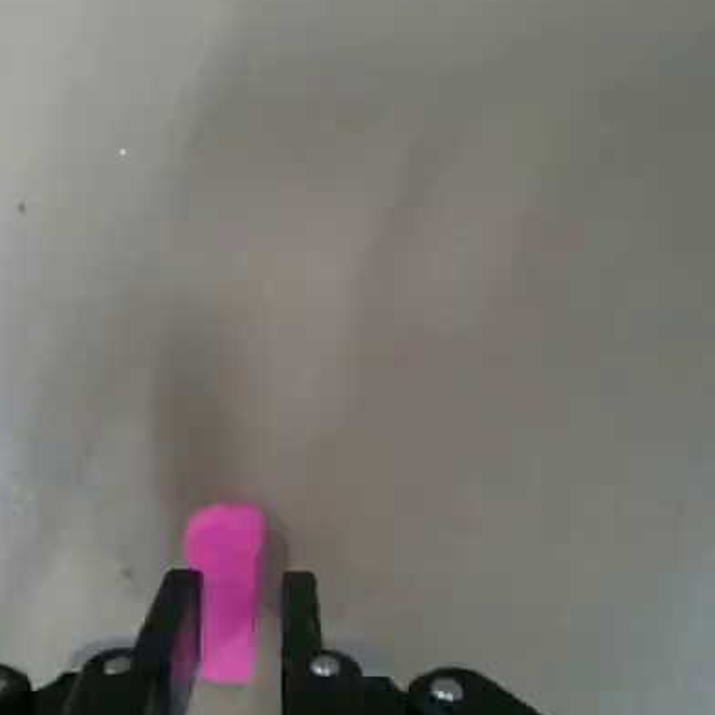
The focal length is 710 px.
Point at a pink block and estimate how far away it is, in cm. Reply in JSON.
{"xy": [226, 532], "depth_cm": 15.4}
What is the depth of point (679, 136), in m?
0.143
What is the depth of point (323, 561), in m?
0.165
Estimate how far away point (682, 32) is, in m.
0.139
